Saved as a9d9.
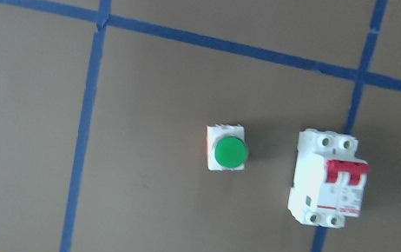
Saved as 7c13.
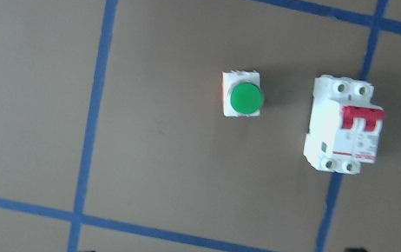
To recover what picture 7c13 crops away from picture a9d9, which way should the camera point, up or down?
up
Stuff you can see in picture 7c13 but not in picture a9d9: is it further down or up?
down
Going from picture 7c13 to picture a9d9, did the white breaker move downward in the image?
yes
